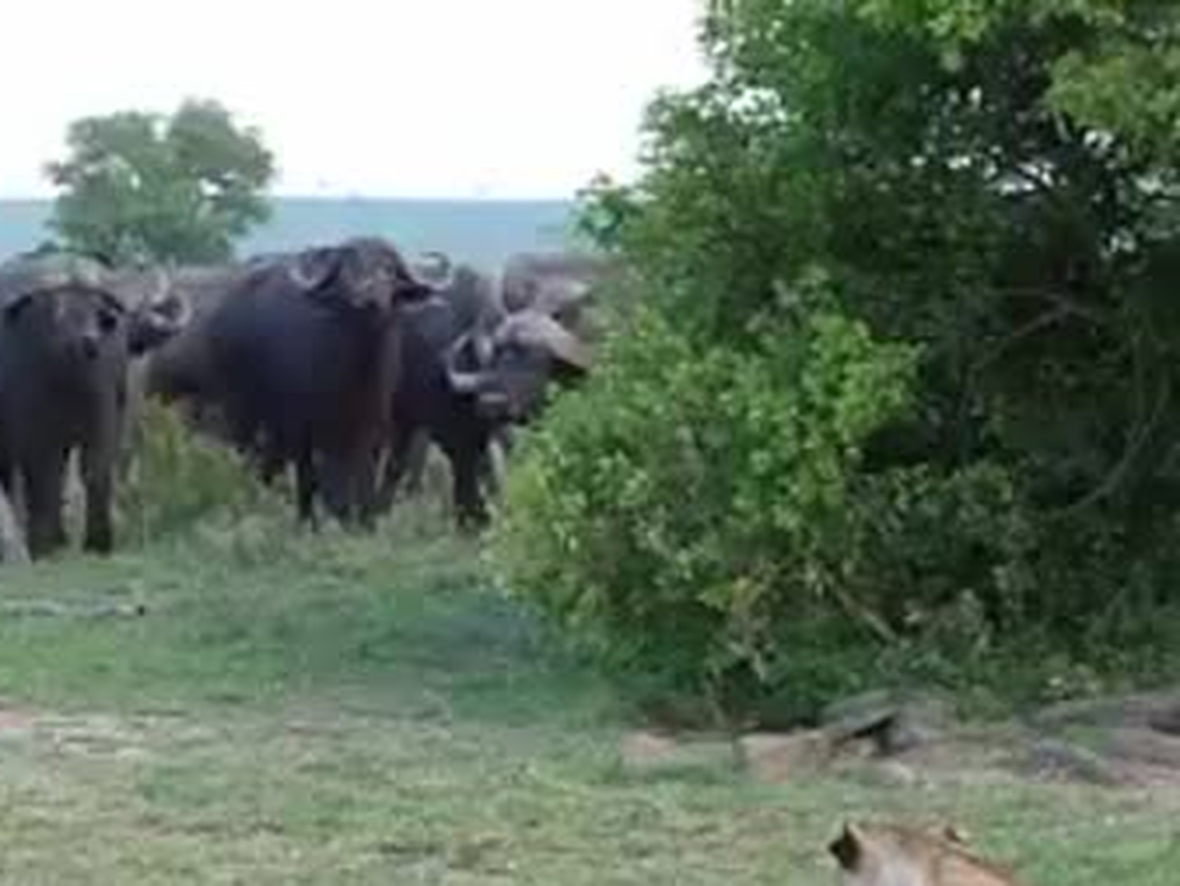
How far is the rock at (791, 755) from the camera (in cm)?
1519.5
